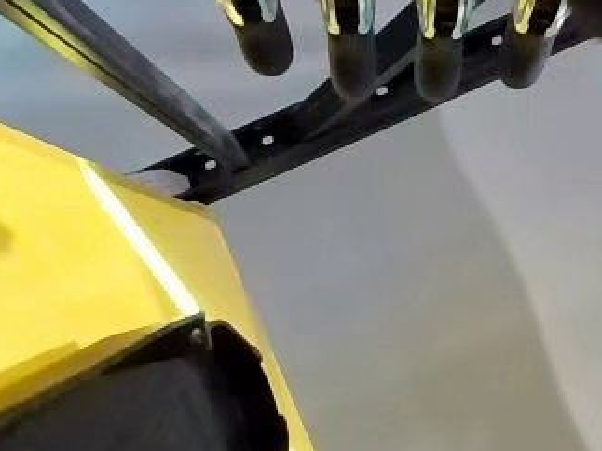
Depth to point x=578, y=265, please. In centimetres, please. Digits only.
74.0
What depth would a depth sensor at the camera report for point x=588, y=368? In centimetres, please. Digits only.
72.0
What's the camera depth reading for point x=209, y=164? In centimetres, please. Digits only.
80.1
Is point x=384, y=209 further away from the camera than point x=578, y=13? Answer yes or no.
Yes
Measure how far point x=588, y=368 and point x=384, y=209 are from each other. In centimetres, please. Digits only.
34.7
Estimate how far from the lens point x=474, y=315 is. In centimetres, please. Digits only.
75.6
